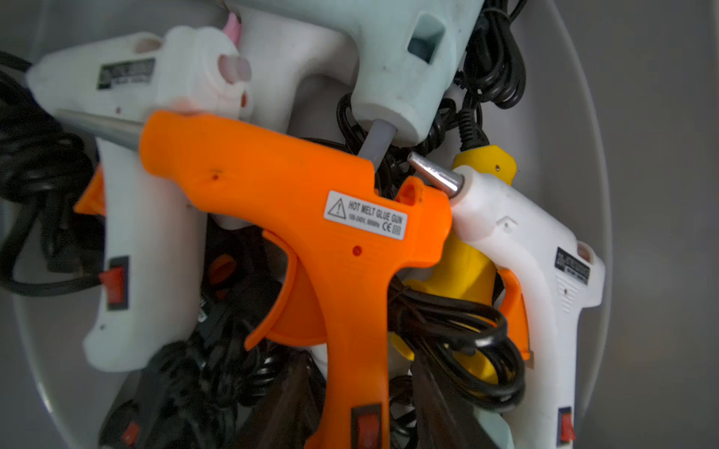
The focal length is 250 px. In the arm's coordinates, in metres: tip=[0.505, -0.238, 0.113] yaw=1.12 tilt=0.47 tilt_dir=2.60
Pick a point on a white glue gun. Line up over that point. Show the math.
White glue gun: at (500, 223)
Spot straight below the gripper: (359, 365)
Gap right in the image ≈ 0.059 m
Gap up in the image ≈ 0.051 m
Image right, in the arm's axes = (cos(yaw), sin(yaw)) = (cos(1.12), sin(1.12)) = (0.436, 0.900)
Image up, in the arm's axes = (-sin(yaw), cos(yaw)) = (-0.900, 0.436)
Move = gap right · image right + gap up · image up = 0.059 · (0.436, 0.900) + 0.051 · (-0.900, 0.436) = (-0.020, 0.075) m
Goal = tip + move = (0.505, -0.238) + (-0.020, 0.075) = (0.485, -0.163) m
Length of the move = √((-0.020)² + 0.075²) = 0.078 m
Lined up before moving (within 0.02 m)? 0.078 ≥ 0.02, so no
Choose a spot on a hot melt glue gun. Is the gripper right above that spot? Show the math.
Hot melt glue gun: at (300, 188)
Spot straight below the gripper: (359, 365)
Gap right in the image ≈ -0.018 m
Gap up in the image ≈ 0.061 m
Image right, in the arm's axes = (cos(yaw), sin(yaw)) = (cos(1.12), sin(1.12)) = (0.436, 0.900)
Image up, in the arm's axes = (-sin(yaw), cos(yaw)) = (-0.900, 0.436)
Move = gap right · image right + gap up · image up = -0.018 · (0.436, 0.900) + 0.061 · (-0.900, 0.436) = (-0.063, 0.010) m
Goal = tip + move = (0.505, -0.238) + (-0.063, 0.010) = (0.442, -0.228) m
Length of the move = √((-0.063)² + 0.010²) = 0.064 m
Lined up (within 0.02 m)? 0.064 ≥ 0.02, so no
